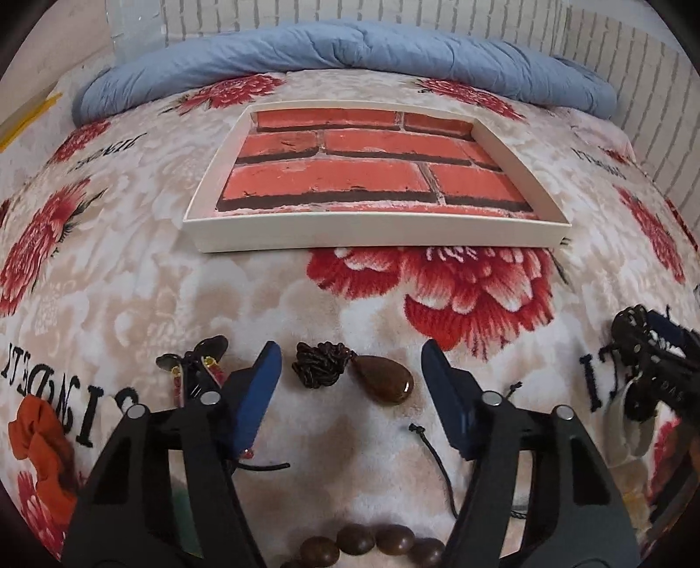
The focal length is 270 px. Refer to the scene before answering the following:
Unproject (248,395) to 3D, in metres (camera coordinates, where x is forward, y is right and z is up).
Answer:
(0.076, -0.032, -0.037)

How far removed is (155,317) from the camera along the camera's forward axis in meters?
0.154

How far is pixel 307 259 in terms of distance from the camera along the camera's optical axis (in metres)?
0.193

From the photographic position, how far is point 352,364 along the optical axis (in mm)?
151

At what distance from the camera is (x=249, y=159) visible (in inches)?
10.39

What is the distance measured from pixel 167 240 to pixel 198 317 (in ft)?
0.284

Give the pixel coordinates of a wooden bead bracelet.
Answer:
(372, 540)

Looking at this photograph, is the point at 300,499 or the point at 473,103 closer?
the point at 300,499

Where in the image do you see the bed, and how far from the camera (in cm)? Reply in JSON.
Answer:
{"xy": [131, 270], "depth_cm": 17.3}

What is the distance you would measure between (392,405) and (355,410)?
0.021 metres

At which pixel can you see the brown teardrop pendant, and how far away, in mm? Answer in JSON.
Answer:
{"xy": [387, 380], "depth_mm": 141}

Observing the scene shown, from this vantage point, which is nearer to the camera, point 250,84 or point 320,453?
point 320,453

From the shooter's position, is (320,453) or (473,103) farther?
(473,103)

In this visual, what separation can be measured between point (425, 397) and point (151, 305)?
19.5 centimetres

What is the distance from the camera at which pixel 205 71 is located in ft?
1.611

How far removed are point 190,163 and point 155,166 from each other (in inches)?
2.72

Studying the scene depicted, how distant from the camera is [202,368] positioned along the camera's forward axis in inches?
4.83

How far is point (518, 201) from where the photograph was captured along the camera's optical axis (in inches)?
10.07

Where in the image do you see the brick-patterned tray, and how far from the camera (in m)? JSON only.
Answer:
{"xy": [376, 226], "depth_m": 0.181}

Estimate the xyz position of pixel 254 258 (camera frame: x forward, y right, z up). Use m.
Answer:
(0.190, -0.070, 0.015)

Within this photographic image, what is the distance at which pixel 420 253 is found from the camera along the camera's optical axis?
8.04 inches
